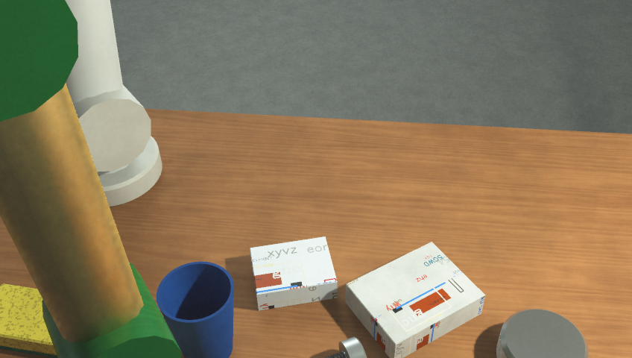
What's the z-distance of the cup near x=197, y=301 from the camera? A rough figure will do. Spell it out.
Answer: Seventy centimetres.
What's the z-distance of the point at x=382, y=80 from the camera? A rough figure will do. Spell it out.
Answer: Two hundred forty-five centimetres.
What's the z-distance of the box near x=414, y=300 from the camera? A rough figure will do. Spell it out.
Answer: Seventy-one centimetres.
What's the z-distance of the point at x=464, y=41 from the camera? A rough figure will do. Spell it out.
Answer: Two hundred sixty-five centimetres.
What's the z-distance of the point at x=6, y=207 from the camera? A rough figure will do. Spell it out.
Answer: Thirty-nine centimetres.
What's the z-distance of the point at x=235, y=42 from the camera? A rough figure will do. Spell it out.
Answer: Two hundred sixty-nine centimetres.
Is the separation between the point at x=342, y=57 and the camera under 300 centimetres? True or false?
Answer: True.
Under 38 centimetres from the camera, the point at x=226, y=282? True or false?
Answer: False.
